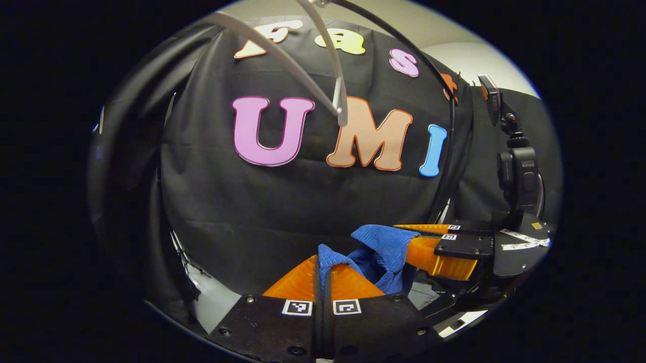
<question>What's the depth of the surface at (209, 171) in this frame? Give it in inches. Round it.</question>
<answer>About 20 in.</answer>
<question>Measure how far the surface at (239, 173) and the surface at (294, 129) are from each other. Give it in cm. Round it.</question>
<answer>About 27 cm.</answer>
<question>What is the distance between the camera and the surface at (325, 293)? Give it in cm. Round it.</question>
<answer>About 8 cm.</answer>
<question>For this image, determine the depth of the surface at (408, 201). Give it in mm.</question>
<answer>About 657 mm.</answer>
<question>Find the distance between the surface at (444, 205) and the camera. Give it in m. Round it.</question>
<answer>About 0.64 m.</answer>
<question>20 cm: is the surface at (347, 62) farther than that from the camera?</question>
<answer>Yes.</answer>
